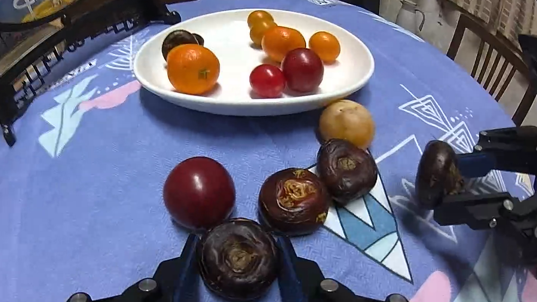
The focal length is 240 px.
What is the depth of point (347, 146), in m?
0.139
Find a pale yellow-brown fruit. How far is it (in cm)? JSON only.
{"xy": [346, 122], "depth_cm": 14.3}
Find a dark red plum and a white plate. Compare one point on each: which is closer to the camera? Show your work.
Dark red plum: at (199, 191), depth ~ 11.5 cm
White plate: at (356, 84), depth ~ 15.4 cm
Comparison: 11.5 < 15.4
Closer to the camera: dark red plum
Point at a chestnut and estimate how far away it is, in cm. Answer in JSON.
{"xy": [239, 259], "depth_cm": 10.5}
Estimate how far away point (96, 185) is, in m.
0.164
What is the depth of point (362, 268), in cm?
11.5
